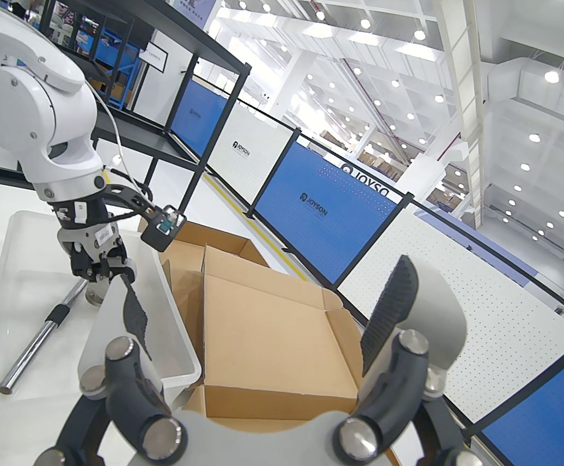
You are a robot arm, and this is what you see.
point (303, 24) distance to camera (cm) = 516
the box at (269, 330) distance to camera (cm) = 42
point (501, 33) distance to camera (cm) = 284
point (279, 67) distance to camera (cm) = 608
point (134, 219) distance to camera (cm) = 61
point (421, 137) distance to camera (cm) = 570
